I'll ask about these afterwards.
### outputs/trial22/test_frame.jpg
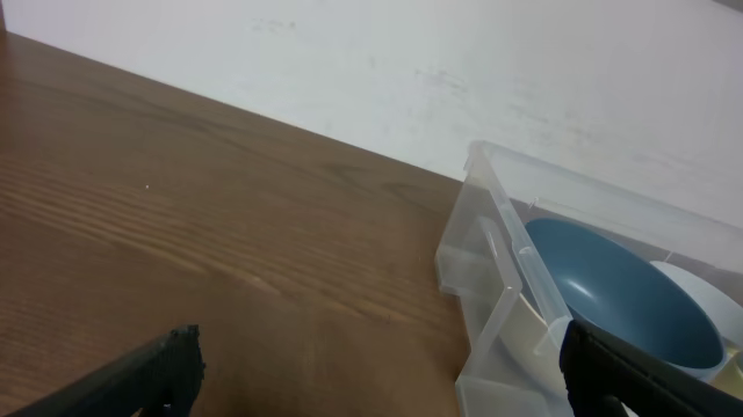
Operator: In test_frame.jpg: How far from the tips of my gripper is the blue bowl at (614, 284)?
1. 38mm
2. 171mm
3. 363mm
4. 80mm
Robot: 3
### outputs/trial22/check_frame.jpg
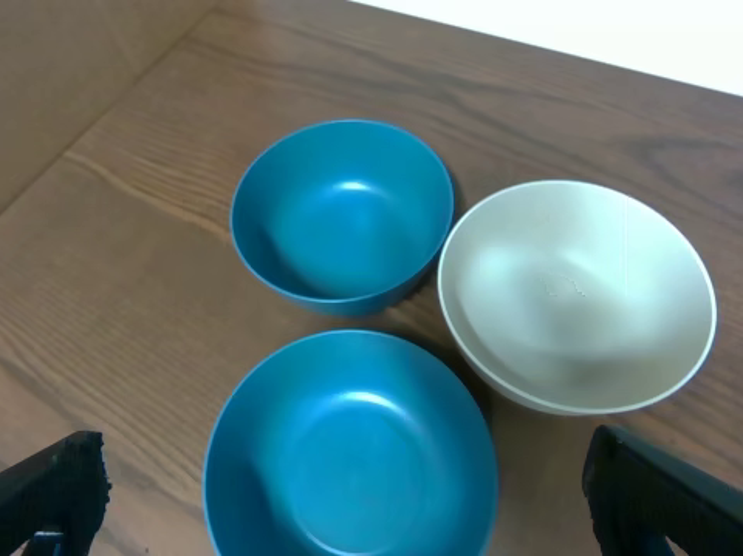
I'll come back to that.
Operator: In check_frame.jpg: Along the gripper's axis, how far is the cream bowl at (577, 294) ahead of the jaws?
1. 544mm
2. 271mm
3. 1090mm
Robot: 2
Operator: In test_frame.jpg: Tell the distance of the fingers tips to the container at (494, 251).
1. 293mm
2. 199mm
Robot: 2
